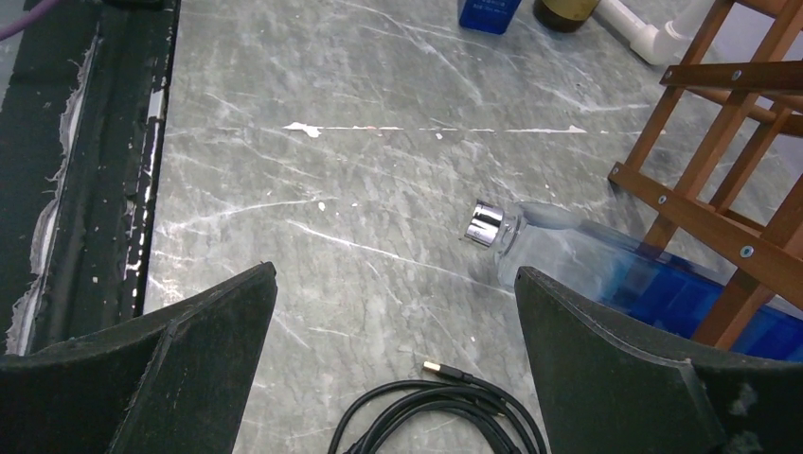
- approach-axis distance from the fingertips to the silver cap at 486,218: 11.1 centimeters.
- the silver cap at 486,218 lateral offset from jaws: Right 6.0 centimeters.
